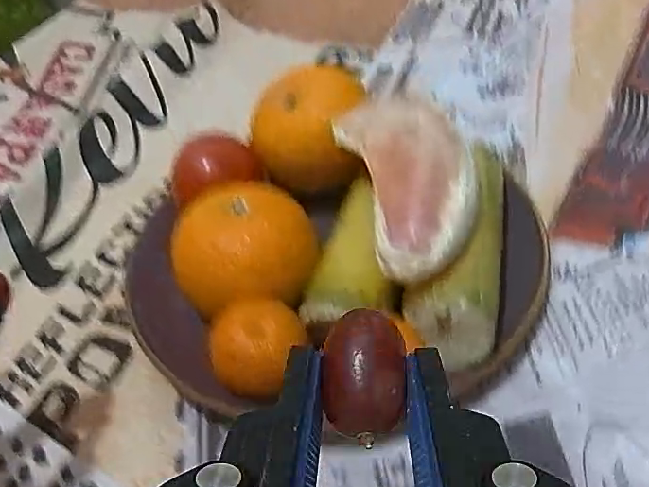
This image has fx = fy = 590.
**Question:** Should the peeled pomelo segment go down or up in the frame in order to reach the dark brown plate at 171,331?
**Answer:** down

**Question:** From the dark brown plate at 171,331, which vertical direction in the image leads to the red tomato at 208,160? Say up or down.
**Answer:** up

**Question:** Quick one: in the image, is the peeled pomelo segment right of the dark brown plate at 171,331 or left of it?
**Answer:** right

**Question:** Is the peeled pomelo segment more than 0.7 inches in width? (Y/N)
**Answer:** Y

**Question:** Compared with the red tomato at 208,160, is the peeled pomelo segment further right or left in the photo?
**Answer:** right

